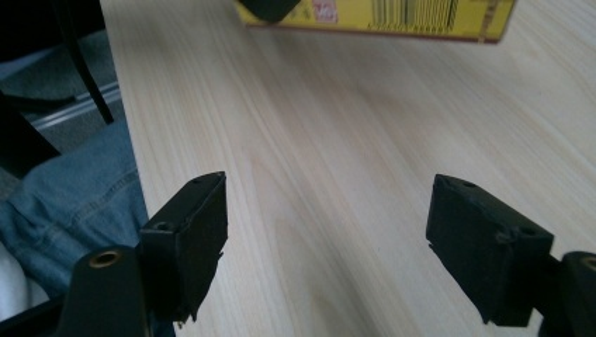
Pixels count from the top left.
which one is more distant the surface at (153, 292) or the surface at (48, 285)
=> surface at (48, 285)
please estimate depth for the surface at (17, 70)
Measure in inches. Leave out the unit.
=> 44.3
Identify whichever of the surface at (125, 77) and the surface at (390, 164) lies farther from the camera.
=> surface at (125, 77)
How far is the surface at (17, 70) from the surface at (153, 292), in inches? Leave out the unit.
=> 59.4
Not the pixel distance, the real one: how far is the surface at (125, 77) from the surface at (390, 164), in inches? Leave out the unit.
=> 7.9
